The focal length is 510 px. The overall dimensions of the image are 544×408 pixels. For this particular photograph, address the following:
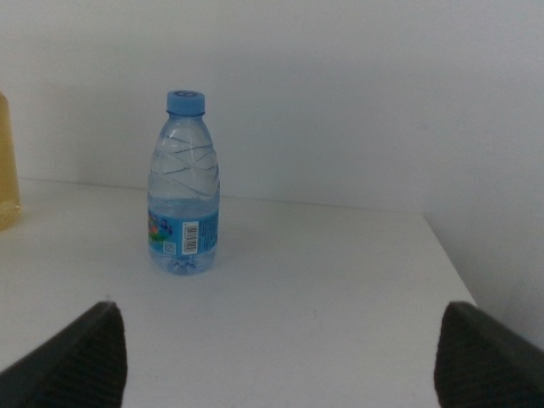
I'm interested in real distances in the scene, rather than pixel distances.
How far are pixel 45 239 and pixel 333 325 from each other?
294mm

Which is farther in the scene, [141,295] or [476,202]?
[476,202]

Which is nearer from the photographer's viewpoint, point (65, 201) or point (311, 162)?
point (65, 201)

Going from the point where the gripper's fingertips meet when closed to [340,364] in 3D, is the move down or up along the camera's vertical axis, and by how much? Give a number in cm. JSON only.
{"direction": "down", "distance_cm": 9.2}

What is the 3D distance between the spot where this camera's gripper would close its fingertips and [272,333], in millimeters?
308

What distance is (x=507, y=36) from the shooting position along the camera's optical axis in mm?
576

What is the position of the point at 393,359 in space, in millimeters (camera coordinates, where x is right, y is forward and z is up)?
(96, 410, -123)

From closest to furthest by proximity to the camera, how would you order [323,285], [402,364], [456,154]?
[402,364]
[323,285]
[456,154]

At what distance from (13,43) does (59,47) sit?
5.3cm

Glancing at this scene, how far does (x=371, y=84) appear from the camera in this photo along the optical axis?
599mm

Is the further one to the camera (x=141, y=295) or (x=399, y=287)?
(x=399, y=287)

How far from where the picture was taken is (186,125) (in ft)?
1.410

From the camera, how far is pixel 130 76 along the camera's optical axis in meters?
0.595

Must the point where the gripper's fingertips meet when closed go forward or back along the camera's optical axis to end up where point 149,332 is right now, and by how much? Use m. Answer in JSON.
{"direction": "forward", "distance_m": 0.278}

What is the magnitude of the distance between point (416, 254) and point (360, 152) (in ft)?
0.467

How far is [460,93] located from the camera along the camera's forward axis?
0.603m

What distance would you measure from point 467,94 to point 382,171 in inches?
5.13

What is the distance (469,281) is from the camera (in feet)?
2.351

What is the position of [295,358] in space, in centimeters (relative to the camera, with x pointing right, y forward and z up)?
(1.8, 39.5, -11.9)

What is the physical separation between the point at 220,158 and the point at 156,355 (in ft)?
1.026

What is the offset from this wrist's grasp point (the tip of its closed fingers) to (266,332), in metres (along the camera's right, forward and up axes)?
(-0.007, 0.299, -0.073)

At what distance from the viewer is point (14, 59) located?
585 millimetres

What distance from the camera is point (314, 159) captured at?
25.19 inches

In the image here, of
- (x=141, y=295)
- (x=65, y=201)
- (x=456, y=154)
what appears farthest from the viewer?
(x=456, y=154)

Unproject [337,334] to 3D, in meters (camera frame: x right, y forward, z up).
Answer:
(0.054, 0.428, -0.108)

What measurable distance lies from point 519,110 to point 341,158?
0.691ft

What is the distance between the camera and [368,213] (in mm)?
658
